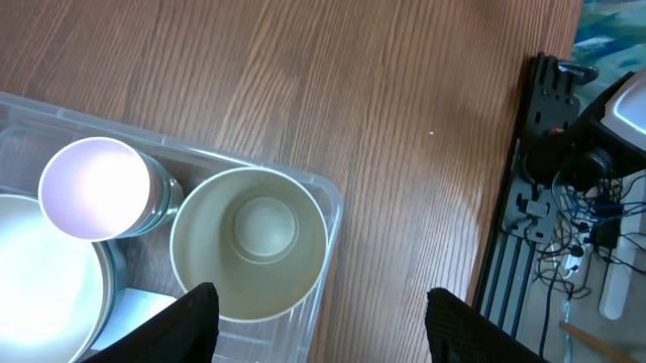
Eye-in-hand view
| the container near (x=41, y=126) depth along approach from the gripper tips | 288 mm. |
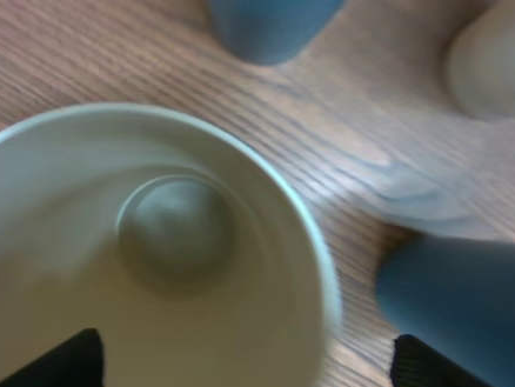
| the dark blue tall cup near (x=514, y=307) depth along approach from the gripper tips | 34 mm. |
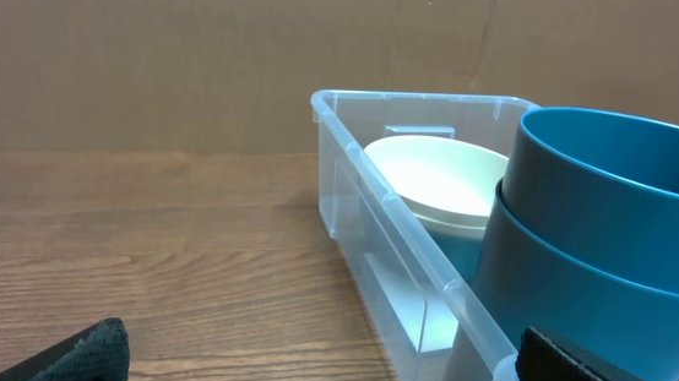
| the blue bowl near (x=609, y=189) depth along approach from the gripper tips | 40 mm. |
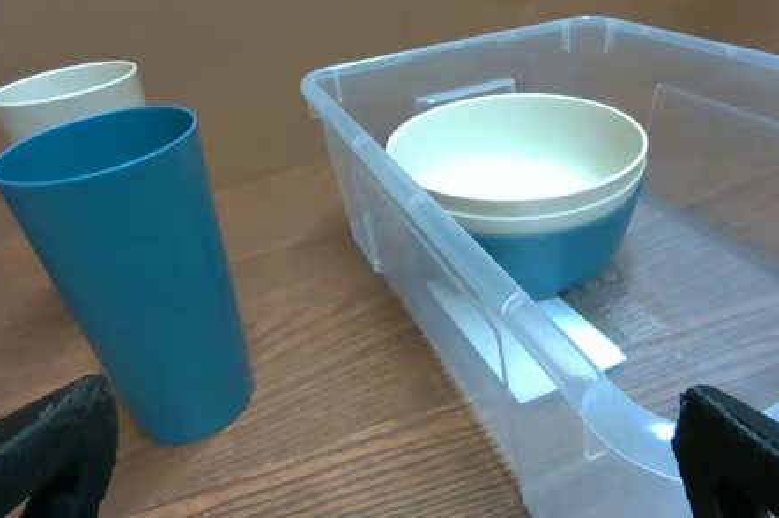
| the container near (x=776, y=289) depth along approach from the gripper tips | 233 mm. |
